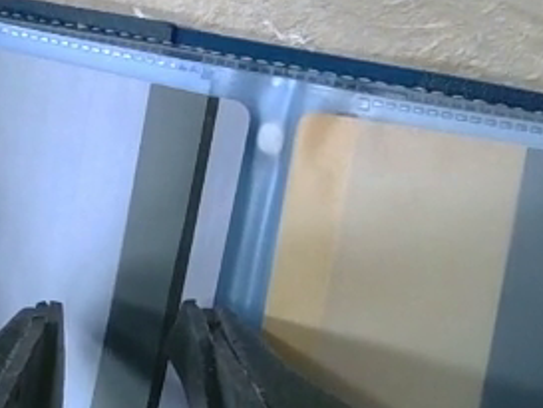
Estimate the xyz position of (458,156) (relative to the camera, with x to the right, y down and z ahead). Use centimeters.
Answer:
(2.9, -0.8, 14.2)

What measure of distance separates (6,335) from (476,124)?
0.260ft

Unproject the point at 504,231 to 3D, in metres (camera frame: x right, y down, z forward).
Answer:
(0.035, 0.004, 0.140)

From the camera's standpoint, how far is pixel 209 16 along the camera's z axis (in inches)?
6.16

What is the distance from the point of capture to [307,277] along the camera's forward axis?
148 millimetres

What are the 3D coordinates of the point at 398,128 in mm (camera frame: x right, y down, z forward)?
(20, -12, 144)

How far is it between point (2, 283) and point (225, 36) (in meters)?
0.06

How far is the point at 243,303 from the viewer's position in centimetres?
15.2

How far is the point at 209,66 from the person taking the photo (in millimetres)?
152

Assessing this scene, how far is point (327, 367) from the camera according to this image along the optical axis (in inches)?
5.83

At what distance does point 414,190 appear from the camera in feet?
0.47

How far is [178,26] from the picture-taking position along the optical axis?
158 millimetres

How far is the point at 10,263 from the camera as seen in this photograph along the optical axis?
16.4 centimetres

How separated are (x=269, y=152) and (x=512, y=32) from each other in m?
0.04

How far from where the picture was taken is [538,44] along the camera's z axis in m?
0.14

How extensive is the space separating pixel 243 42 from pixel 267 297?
45mm
